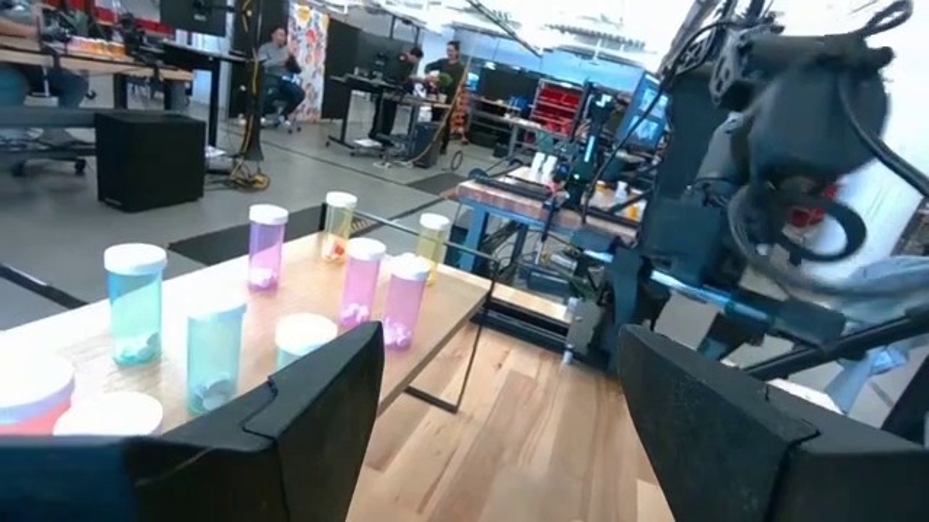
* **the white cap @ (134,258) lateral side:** left
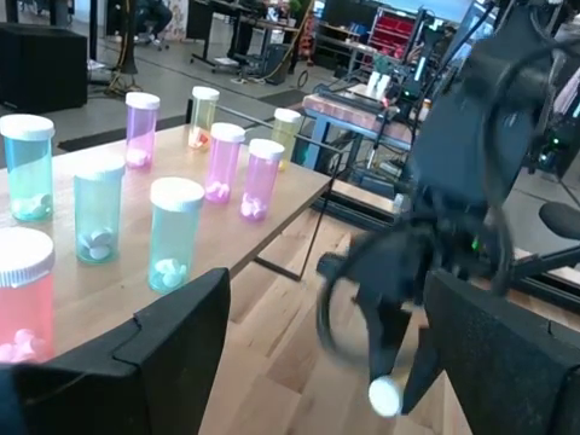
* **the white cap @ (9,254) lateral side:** left
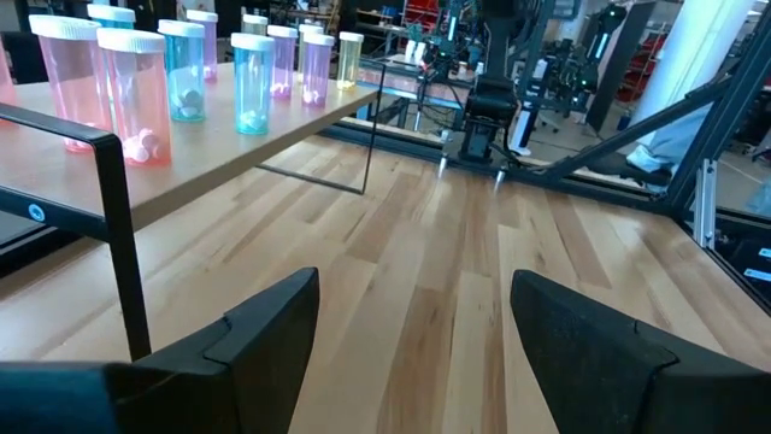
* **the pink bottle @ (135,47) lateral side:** left
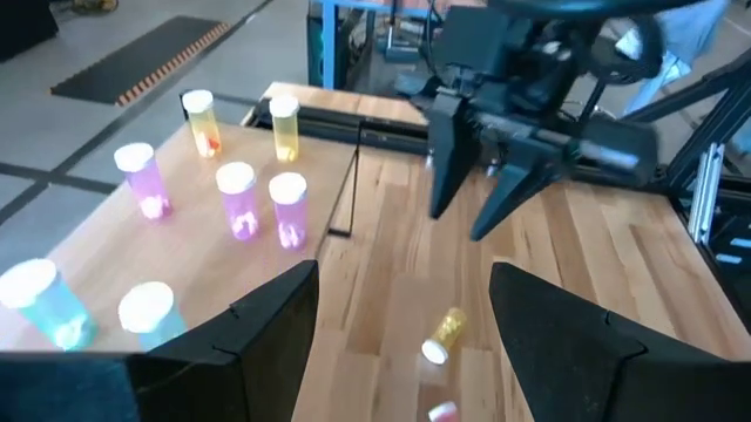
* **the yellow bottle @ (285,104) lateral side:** left
